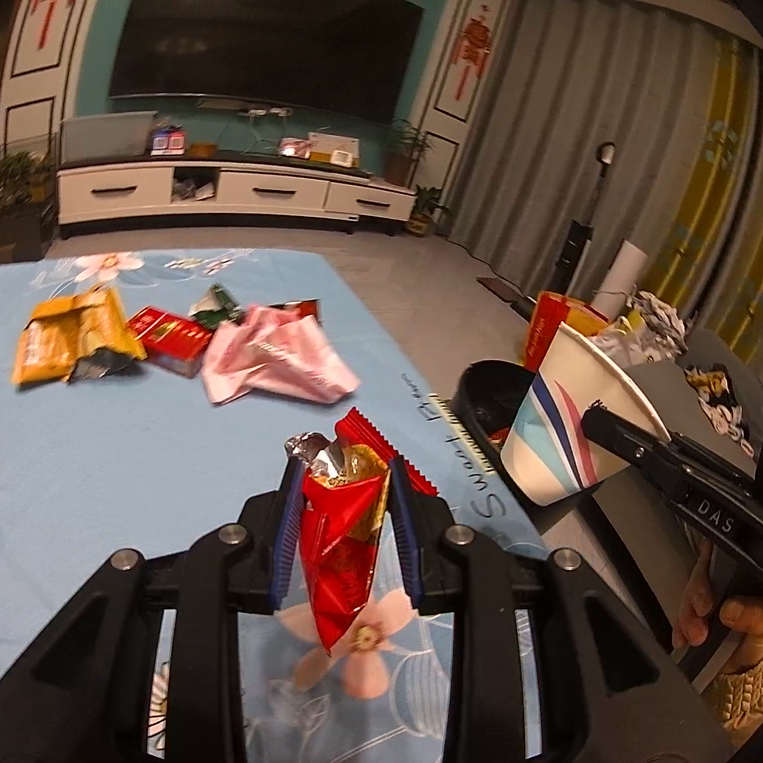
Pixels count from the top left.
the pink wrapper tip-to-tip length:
119 millimetres
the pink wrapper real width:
73 millimetres
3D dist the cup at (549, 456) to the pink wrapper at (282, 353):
213 millimetres
